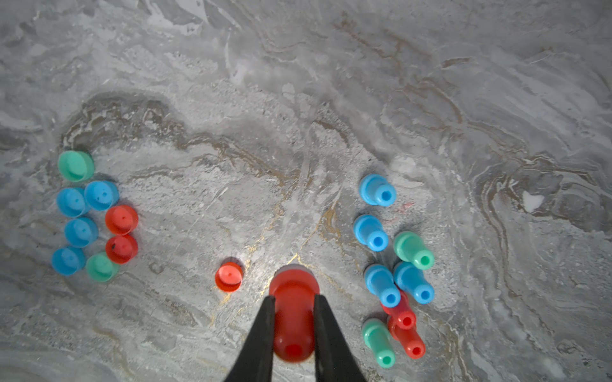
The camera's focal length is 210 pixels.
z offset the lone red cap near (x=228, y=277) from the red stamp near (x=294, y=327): 135 mm
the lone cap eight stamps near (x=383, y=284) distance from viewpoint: 189 mm
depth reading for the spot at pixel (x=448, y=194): 207 mm
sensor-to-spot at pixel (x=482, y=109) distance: 198 mm
